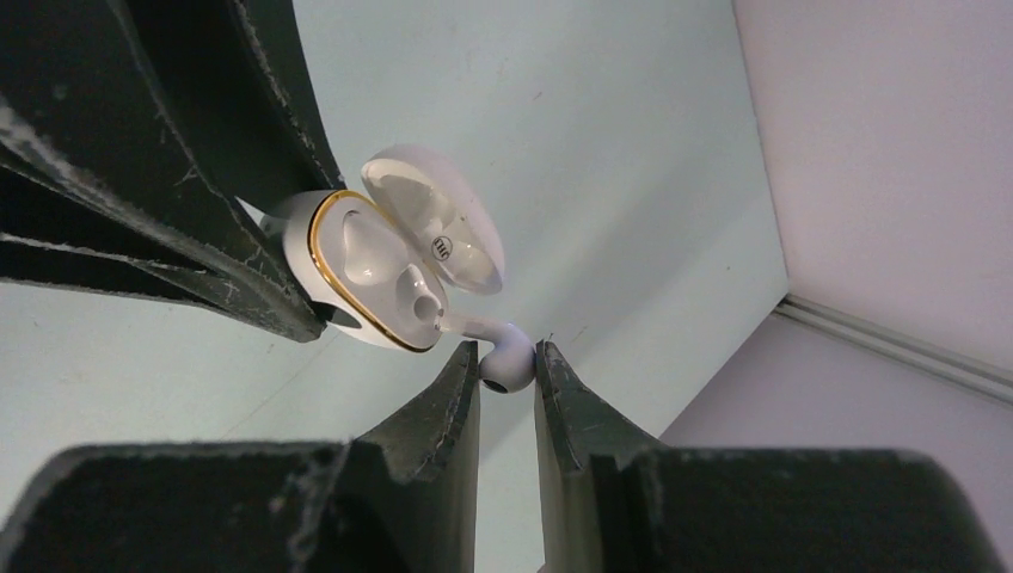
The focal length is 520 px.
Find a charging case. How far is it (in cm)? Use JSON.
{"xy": [378, 250], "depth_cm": 11.8}
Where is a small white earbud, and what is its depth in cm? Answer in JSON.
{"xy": [508, 363], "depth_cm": 13.7}
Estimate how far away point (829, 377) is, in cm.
68.8
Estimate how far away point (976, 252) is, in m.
0.501
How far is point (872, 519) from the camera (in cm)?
3.1
